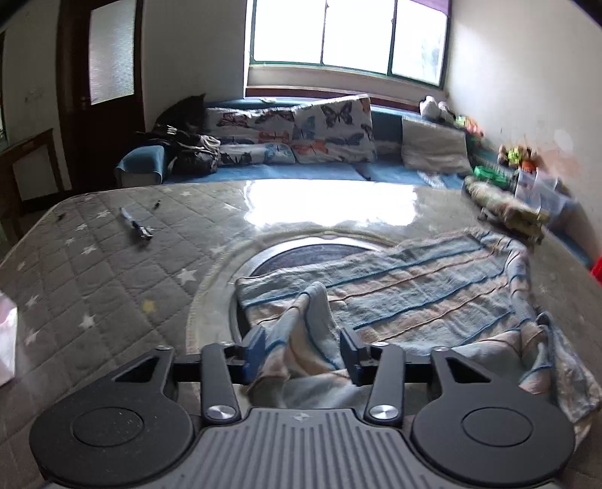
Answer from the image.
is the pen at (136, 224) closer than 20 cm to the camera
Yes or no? No
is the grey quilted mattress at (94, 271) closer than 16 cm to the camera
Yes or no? No
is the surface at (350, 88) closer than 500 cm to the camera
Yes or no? Yes
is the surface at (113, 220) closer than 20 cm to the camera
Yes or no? No
